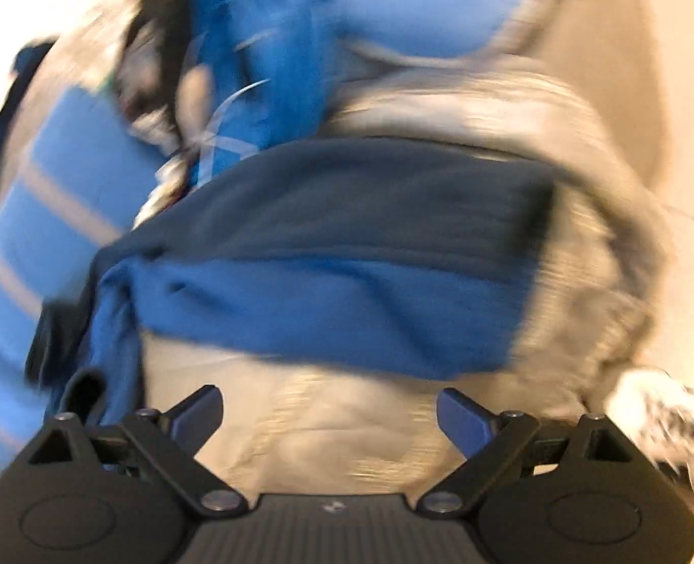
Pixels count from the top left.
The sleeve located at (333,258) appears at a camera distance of 20.8 cm.
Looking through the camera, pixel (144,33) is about 43.7 cm away.
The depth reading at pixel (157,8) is 39.0 cm.
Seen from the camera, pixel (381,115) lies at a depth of 25.1 cm.
